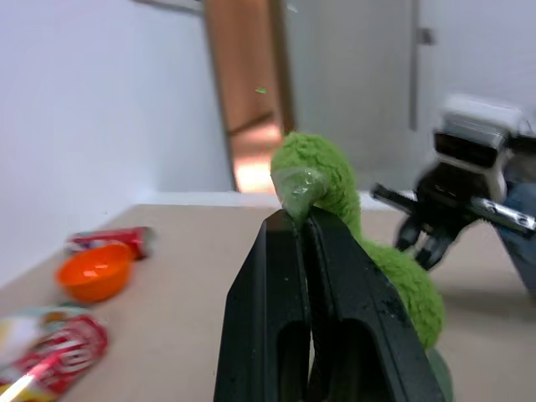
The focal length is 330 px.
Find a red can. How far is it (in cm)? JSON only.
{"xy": [138, 238], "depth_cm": 54.5}
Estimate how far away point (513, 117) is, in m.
0.215
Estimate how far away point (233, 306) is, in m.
0.064
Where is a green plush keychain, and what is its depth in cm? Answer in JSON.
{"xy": [311, 172], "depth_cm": 9.2}
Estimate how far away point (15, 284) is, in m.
0.546
